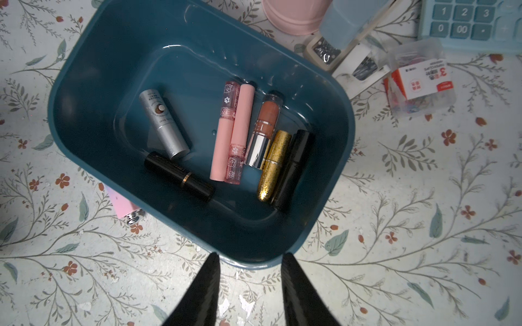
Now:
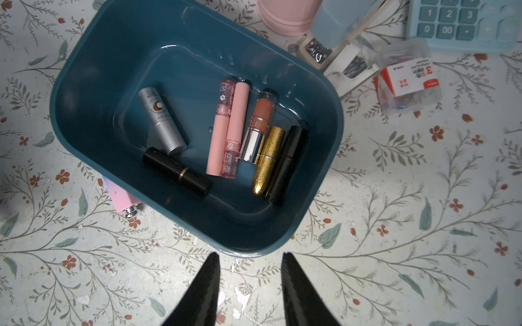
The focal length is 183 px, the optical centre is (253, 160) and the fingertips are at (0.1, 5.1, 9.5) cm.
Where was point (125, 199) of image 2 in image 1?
[126, 205]
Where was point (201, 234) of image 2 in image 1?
[204, 244]
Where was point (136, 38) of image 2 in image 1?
[136, 38]
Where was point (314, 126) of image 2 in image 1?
[322, 130]
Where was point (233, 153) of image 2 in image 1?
[238, 158]
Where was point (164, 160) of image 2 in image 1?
[167, 165]
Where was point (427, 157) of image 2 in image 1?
[438, 162]
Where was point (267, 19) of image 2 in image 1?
[273, 18]
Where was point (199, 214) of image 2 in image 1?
[202, 222]
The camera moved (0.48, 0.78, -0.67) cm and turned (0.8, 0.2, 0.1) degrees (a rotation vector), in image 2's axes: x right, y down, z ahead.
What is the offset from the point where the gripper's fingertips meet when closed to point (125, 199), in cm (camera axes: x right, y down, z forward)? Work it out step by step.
Match in image 1: (126, 205)
Lens distortion: small
With the camera's turn undone = (126, 205) rotated by (-0.8, -0.2, -0.1) degrees = (125, 208)
Disparity in y = 208 - 199 = 9 px, too small to triangulate
Depth by eye ≈ 20.2 cm
Right of the camera ≈ -14.1 cm
Down from the camera ≈ 4.1 cm
From the fingertips = (right, down, depth) - fingertips = (-14.1, 4.1, 20.2) - (0.1, 5.1, 9.5) = (-14.2, -1.0, 10.7) cm
Would the fingertips close on that exact spot? no
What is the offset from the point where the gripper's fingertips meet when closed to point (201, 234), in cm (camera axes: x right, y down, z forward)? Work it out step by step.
Match in image 1: (204, 244)
Lens distortion: small
With the camera's turn undone = (204, 244) rotated by (-0.8, -0.2, -0.1) degrees = (203, 247)
Disparity in y = 247 - 234 = 13 px
Pixels from centre = 247 - 160 = 87 px
Depth = (focal length · move down - pixels from centre · move ahead) / disparity = (183 · 0.78 - 87 · (-0.67)) / 13 = (142.74 - (-58.29)) / 13 = 201.03 / 13 = 15.5 cm
Right of the camera ≈ -4.4 cm
Down from the camera ≈ 5.9 cm
From the fingertips = (right, down, depth) - fingertips = (-4.4, 5.9, 15.5) - (0.1, 5.1, 9.5) = (-4.5, 0.8, 6.0) cm
Would the fingertips close on that exact spot? no
